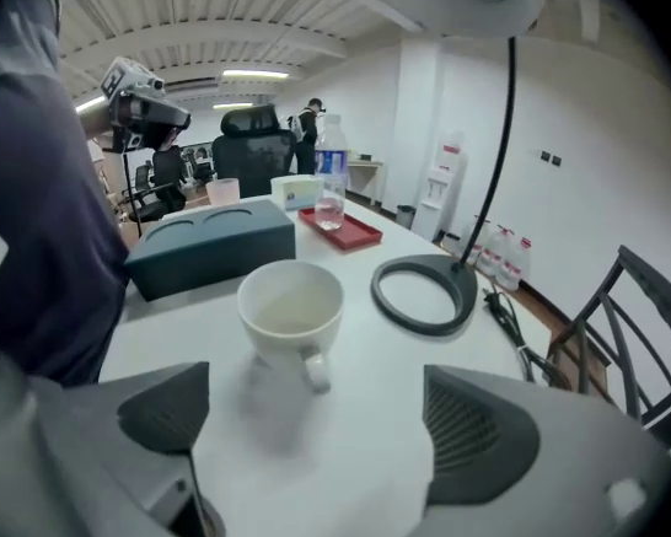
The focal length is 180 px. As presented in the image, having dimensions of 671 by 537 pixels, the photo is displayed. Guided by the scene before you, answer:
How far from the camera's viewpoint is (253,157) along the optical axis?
88.7cm

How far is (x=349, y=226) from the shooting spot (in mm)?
429

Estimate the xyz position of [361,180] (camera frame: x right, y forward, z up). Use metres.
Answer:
(0.510, 3.288, 1.640)

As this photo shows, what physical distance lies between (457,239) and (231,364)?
244.0 cm

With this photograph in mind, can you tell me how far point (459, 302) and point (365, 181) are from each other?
3.432 metres

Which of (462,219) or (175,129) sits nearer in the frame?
(175,129)

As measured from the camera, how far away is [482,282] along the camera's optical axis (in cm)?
27.9

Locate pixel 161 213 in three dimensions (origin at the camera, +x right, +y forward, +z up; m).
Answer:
(-1.726, 1.362, 0.589)

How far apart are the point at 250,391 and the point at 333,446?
0.276ft

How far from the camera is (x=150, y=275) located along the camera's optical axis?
0.579ft

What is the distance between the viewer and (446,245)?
2.049 meters

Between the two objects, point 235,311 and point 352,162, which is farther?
point 352,162

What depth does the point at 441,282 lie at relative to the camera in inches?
11.15

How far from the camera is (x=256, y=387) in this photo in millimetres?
136

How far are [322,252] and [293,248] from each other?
69mm

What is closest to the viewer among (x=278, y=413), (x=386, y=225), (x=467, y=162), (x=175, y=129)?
(x=278, y=413)

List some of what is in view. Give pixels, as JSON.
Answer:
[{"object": "mug", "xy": [289, 311]}]

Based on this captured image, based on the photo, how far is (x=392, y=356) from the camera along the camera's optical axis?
0.589 feet
